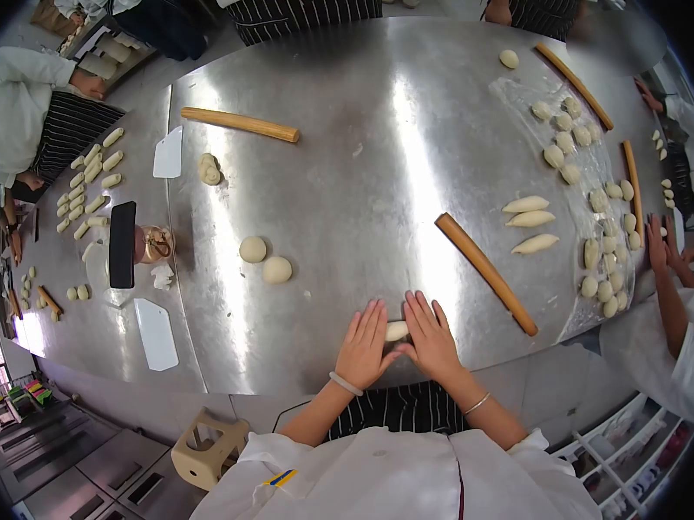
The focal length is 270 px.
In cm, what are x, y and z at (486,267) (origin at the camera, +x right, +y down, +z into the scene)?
(24.1, 1.2, 41.5)

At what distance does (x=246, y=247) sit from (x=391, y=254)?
251 mm

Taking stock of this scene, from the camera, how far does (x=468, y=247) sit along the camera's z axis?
1.364 feet

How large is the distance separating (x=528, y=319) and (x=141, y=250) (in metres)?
0.744

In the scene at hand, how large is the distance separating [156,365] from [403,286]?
60.3 centimetres

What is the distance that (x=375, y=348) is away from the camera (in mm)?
416

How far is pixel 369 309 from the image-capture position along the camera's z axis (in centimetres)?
44.5

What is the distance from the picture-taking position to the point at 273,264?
439 mm

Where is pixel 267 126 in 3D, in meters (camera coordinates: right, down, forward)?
(-0.141, -0.243, 0.423)

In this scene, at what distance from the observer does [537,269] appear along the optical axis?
0.426m

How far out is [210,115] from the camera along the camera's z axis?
42.9 cm

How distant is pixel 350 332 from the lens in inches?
17.52

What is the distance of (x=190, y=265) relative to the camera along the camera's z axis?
1.566ft

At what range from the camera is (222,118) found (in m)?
0.429

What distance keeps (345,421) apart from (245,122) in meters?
0.622

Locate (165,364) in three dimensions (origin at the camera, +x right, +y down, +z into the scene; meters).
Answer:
(-0.429, 0.249, 0.487)
